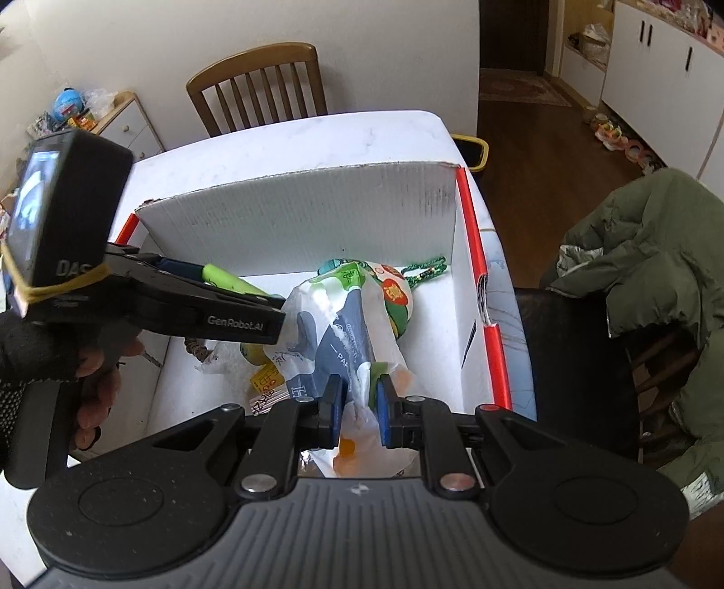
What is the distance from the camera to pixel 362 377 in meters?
0.13

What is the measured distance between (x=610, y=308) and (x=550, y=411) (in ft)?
0.71

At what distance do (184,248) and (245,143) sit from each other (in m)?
0.28

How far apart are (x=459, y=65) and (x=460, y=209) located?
110.6 centimetres

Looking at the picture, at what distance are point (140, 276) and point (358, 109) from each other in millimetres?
1204

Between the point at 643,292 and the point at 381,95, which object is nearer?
the point at 643,292

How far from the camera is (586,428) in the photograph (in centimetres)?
44.9

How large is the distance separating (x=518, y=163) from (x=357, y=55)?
3.290 feet

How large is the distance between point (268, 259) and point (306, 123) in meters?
0.30

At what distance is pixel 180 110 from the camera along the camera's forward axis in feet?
3.37

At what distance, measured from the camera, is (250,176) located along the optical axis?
0.42m

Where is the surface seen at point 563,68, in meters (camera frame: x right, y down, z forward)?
(1.636, -1.868, 1.843)

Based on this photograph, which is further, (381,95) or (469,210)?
(381,95)

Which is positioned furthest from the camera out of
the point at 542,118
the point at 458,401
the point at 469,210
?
the point at 542,118

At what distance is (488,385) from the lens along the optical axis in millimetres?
144

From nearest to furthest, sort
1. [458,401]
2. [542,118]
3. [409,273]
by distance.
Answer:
[458,401] < [409,273] < [542,118]

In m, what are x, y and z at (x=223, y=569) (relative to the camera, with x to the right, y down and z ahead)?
(-0.019, 0.038, 0.034)

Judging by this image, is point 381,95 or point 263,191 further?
point 381,95

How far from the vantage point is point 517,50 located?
1.94 m

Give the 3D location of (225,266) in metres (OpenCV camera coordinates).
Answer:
(-0.128, -0.035, 0.308)

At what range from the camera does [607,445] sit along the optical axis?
42.5 cm

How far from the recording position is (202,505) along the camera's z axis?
4.6cm

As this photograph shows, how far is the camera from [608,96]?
56.66 inches
